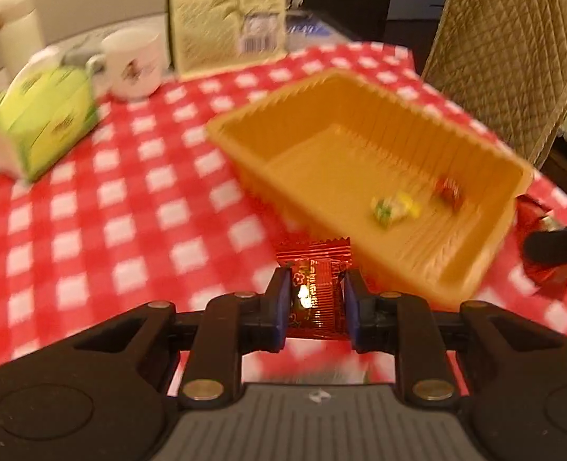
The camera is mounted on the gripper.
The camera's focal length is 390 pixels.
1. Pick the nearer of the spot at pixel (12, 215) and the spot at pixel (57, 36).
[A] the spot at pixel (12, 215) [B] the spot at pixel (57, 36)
A
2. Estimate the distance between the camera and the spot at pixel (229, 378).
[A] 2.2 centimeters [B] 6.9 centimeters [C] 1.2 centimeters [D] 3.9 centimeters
B
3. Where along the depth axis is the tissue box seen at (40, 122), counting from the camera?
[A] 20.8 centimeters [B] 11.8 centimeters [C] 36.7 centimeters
C
